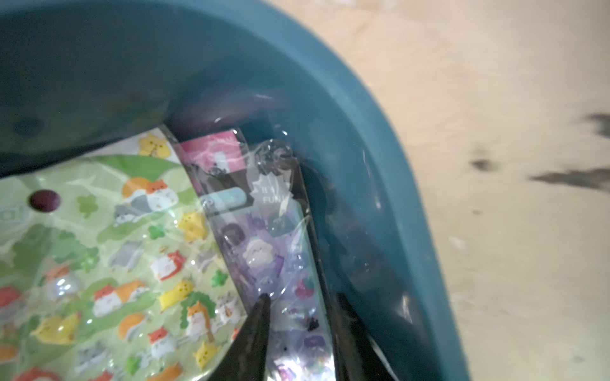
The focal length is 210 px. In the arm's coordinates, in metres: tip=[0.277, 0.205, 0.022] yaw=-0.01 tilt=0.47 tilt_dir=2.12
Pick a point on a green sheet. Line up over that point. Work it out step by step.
Green sheet: at (98, 264)
Going straight down, the gripper lands at: (302, 311)
Offset right in the picture: about -0.078 m
Offset up in the picture: about 0.022 m
Picture right, in the arm's axes = (cos(yaw), sin(yaw)) = (cos(-0.01), sin(-0.01)) = (1.000, -0.010)
Picture up, in the arm's axes = (-sin(yaw), cos(yaw)) = (0.010, 1.000)
Move = offset right * picture right + offset up * picture up = -0.078 * (1.000, -0.010) + 0.022 * (0.010, 1.000) = (-0.078, 0.023) m
New position = tip + move = (0.277, 0.205) + (-0.078, 0.023) = (0.199, 0.228) m
Distance to move = sqrt((-0.078)^2 + 0.023^2) = 0.081 m
Lined up already (within 0.02 m)? 0.081 >= 0.02, so no
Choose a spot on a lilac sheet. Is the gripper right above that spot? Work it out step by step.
Lilac sheet: at (274, 257)
Going straight down, the gripper lands at: (302, 311)
Offset right in the picture: about -0.012 m
Offset up in the picture: about 0.023 m
Picture right, in the arm's axes = (cos(yaw), sin(yaw)) = (cos(-0.01), sin(-0.01)) = (1.000, -0.010)
Picture up, in the arm's axes = (-sin(yaw), cos(yaw)) = (0.010, 1.000)
Move = offset right * picture right + offset up * picture up = -0.012 * (1.000, -0.010) + 0.023 * (0.010, 1.000) = (-0.012, 0.023) m
New position = tip + move = (0.277, 0.205) + (-0.012, 0.023) = (0.265, 0.228) m
Distance to move = sqrt((-0.012)^2 + 0.023^2) = 0.026 m
Lined up (within 0.02 m)? 0.026 >= 0.02, so no
